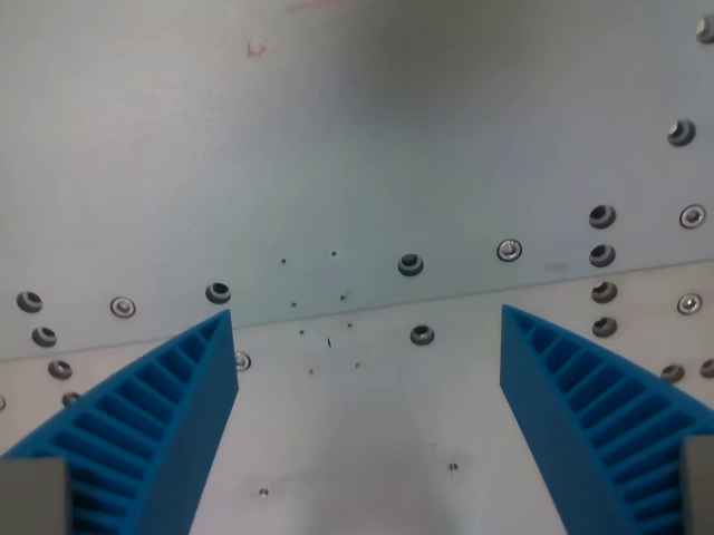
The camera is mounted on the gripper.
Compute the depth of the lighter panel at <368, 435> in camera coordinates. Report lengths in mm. 561 mm
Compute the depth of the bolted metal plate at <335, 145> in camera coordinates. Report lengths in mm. 447 mm
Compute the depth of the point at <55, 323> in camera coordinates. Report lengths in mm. 506 mm
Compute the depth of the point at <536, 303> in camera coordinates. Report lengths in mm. 505 mm
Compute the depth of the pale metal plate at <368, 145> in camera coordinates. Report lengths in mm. 447 mm
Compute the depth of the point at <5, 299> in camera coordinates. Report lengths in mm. 496 mm
